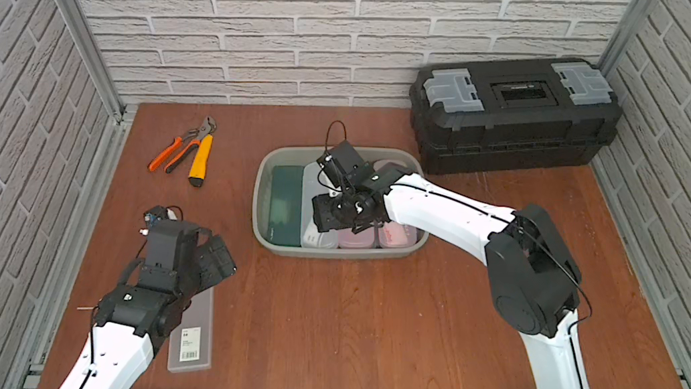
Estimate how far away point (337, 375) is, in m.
0.84
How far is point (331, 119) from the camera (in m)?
1.22
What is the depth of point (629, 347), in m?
0.87
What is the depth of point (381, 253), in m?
0.95
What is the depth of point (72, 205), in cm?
107.9
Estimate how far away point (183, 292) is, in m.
0.65
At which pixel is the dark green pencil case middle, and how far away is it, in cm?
(286, 219), 100.2 cm
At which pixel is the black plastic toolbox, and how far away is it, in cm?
(511, 116), 99.9 cm
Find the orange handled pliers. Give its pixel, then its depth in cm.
(171, 155), 112.6 cm
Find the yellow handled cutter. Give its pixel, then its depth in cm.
(197, 175), 109.0 cm
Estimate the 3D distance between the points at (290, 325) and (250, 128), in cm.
50.6
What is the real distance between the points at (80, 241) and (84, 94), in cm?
34.3
